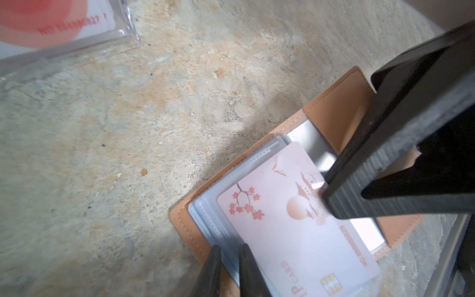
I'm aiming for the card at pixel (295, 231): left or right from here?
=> right
